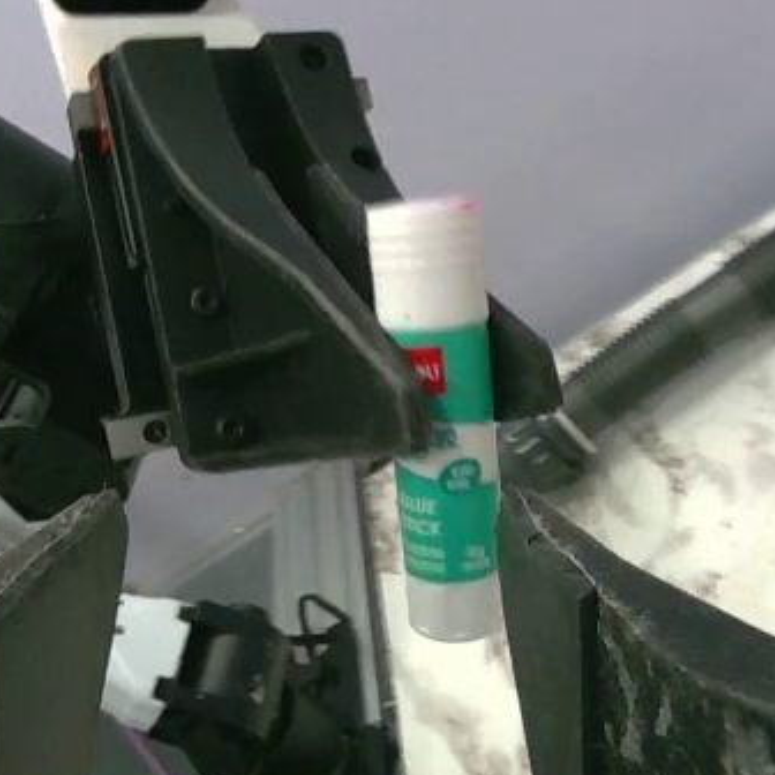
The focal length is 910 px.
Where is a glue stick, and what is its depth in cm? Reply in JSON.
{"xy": [425, 245], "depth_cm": 14.8}
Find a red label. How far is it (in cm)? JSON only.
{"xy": [425, 360], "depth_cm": 15.2}
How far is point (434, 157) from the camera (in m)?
0.66
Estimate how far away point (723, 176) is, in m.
0.68
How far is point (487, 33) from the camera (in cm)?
60.5
